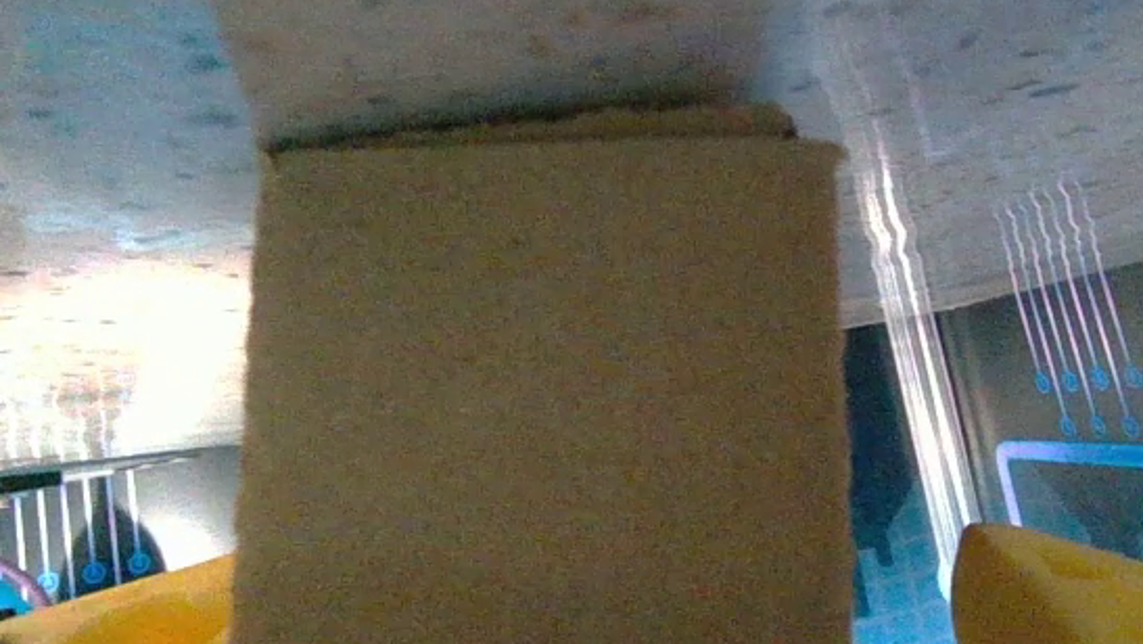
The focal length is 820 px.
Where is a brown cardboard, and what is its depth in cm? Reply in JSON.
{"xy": [546, 517], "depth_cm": 5.5}
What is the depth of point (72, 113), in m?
0.05
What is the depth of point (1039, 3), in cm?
6.0
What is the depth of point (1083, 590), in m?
0.07
